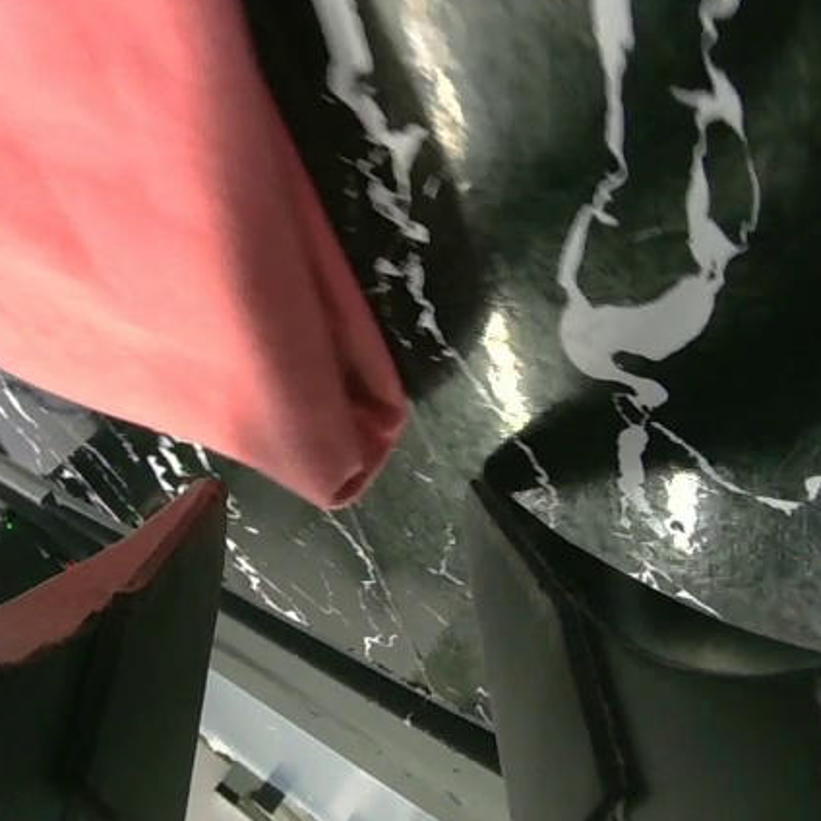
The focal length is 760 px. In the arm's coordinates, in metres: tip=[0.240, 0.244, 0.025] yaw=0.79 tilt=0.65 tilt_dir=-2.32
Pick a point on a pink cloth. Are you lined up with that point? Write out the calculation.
Pink cloth: pixel (62, 45)
Where the gripper would land if lowered vertically: (395, 437)
Gap right in the picture ≈ -0.045 m
Gap up in the picture ≈ 0.078 m
Picture right, in the arm's axes = (cos(yaw), sin(yaw)) = (cos(0.79), sin(0.79)) = (0.704, 0.710)
Picture up, in the arm's axes = (-sin(yaw), cos(yaw)) = (-0.710, 0.704)
Move = gap right × picture right + gap up × picture up = -0.045 × (0.704, 0.710) + 0.078 × (-0.710, 0.704) = (-0.087, 0.023) m
Goal = tip + move = (0.240, 0.244) + (-0.087, 0.023) = (0.153, 0.267) m
Length of the move = √((-0.087)² + 0.023²) = 0.090 m
Lined up (within 0.02 m)? 0.090 ≥ 0.02, so no
